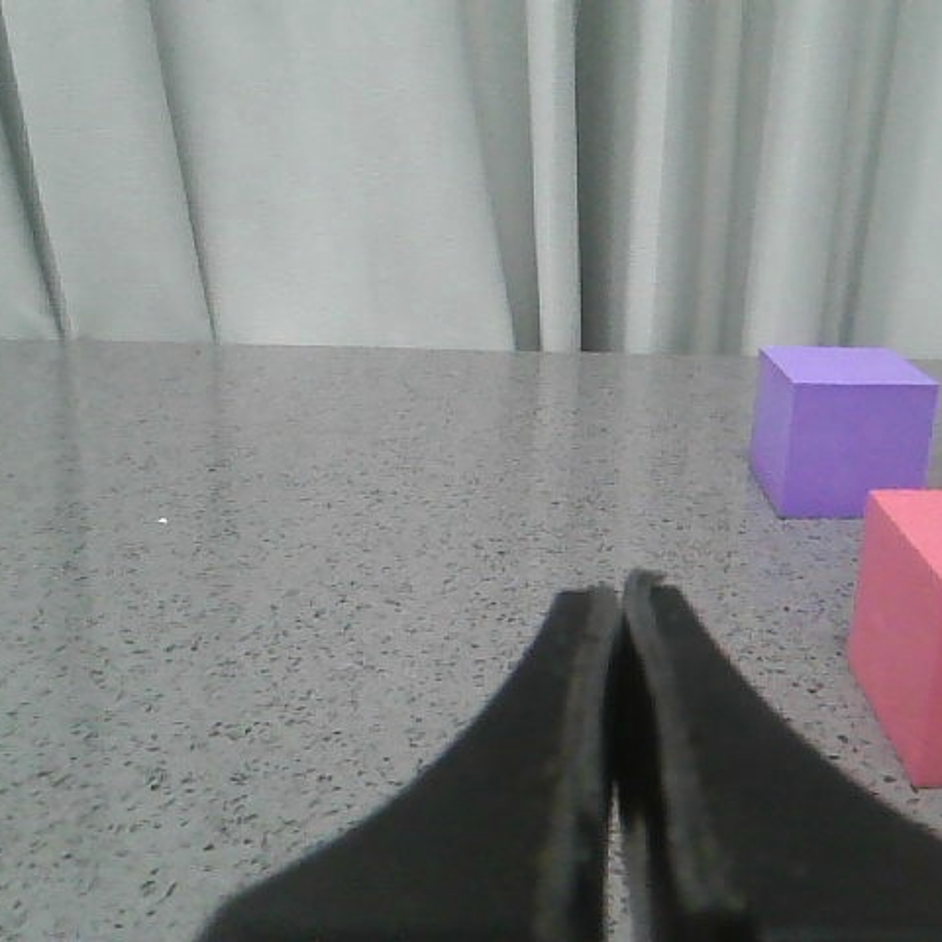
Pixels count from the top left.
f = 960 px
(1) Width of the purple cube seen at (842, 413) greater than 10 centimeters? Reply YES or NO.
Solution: NO
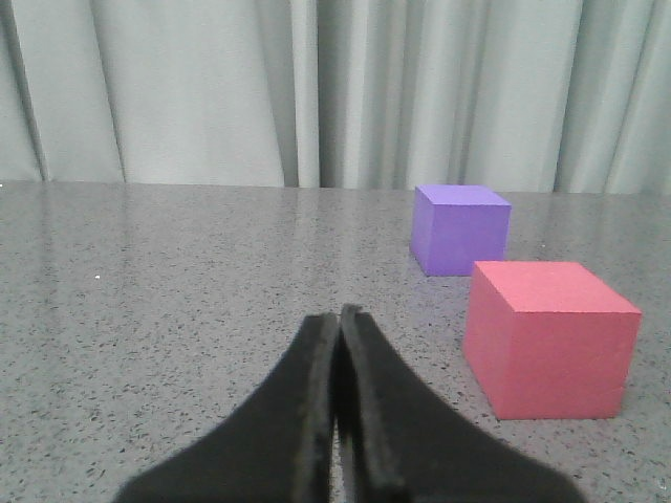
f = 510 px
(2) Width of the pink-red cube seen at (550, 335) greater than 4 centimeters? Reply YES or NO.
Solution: YES
